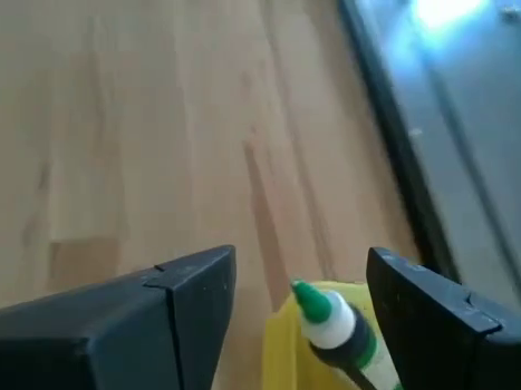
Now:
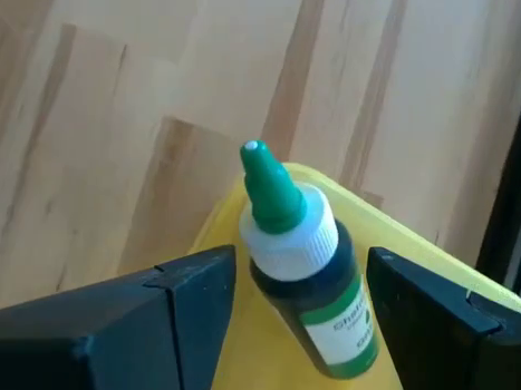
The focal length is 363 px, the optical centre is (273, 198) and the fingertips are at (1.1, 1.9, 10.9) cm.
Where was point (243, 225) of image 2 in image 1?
[301, 325]
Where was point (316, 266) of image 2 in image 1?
[348, 334]
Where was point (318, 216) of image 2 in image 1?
[339, 306]
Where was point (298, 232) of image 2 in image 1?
[332, 318]
